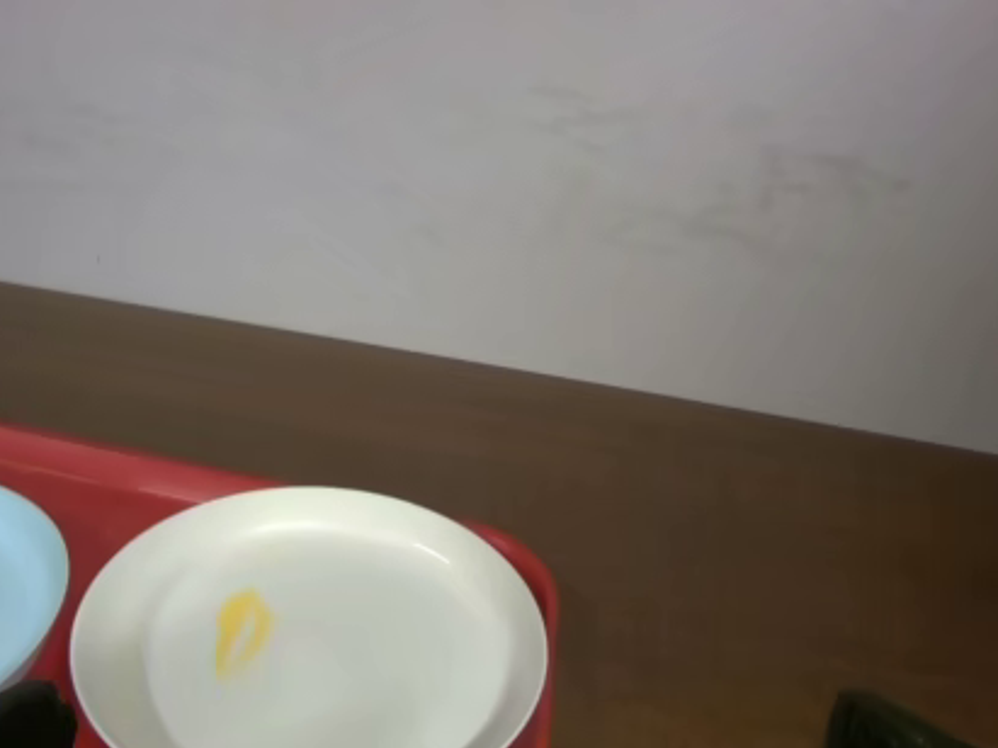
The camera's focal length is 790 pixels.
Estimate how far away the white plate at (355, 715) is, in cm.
30.7
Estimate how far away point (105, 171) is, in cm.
60.1
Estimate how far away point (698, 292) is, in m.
0.582
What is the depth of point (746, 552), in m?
0.448
